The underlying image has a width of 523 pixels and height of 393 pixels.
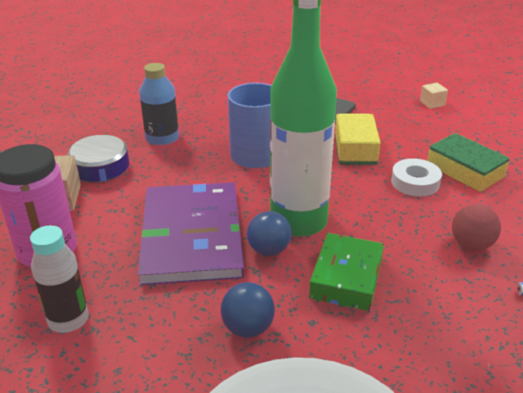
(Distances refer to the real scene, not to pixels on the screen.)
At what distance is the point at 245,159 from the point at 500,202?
1.183 ft

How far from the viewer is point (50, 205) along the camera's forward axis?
2.297ft

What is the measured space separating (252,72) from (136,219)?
483 millimetres

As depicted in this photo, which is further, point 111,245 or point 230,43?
point 230,43

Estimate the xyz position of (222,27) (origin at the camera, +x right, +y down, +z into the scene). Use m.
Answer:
(-0.087, -0.378, 1.392)

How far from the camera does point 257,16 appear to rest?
4.748 ft

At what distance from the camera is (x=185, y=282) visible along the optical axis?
722 mm

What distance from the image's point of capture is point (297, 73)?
26.65 inches

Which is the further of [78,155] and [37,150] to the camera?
[78,155]

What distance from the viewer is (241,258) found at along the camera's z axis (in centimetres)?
73.2

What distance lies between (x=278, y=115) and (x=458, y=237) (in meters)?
0.263

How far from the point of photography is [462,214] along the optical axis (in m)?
0.746

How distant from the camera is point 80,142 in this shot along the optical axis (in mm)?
916

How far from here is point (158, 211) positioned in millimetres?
807

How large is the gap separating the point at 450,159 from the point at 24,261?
0.583 metres

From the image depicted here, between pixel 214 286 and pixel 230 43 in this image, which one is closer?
pixel 214 286

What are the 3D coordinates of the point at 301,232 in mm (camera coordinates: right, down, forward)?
(51, 45, 786)
